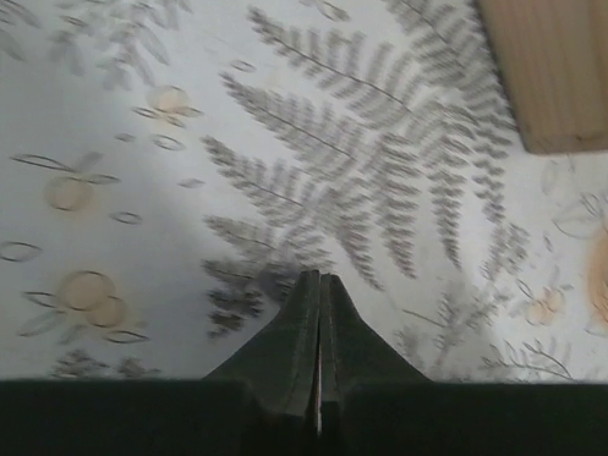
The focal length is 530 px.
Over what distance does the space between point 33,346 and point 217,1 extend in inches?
3.85

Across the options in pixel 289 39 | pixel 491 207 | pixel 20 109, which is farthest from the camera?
pixel 491 207

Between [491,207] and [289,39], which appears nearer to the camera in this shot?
[289,39]

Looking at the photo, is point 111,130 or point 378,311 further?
point 378,311

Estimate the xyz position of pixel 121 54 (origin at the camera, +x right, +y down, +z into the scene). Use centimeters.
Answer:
(-4.5, -4.3, 13.1)

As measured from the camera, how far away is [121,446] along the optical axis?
0.032 m

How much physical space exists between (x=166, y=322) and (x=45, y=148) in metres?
0.052

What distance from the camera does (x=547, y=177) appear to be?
18.5cm

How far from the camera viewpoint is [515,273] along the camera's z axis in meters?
0.182

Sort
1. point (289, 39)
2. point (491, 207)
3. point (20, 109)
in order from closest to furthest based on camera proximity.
point (20, 109)
point (289, 39)
point (491, 207)

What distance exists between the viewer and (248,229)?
14.6cm

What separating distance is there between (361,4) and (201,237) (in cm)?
8.3

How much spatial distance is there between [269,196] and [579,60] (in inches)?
3.80

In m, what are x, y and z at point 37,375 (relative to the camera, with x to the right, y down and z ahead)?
(-0.064, 0.035, 0.130)

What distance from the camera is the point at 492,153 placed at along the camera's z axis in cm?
17.5

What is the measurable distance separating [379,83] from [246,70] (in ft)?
0.136

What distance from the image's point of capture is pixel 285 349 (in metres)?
0.090

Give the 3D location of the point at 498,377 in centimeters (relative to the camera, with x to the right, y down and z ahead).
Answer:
(6.9, 5.3, 18.3)

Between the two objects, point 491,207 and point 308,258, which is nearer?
point 308,258

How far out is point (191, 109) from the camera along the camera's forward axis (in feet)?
0.453

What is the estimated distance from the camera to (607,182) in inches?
7.74

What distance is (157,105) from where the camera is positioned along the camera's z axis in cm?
13.5

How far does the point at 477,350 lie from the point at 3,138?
0.153m
